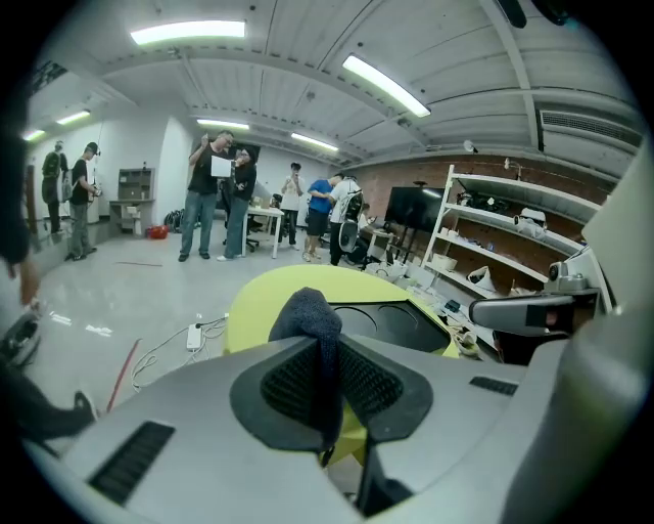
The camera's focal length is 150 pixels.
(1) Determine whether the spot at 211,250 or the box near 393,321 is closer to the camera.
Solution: The box near 393,321
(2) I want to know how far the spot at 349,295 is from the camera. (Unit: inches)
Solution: 20.2 inches
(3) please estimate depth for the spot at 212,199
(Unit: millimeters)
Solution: 1732 millimeters
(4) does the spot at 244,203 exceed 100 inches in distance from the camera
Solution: Nope
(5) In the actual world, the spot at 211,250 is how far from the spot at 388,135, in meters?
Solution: 4.523 meters
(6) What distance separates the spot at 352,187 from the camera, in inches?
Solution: 89.2 inches
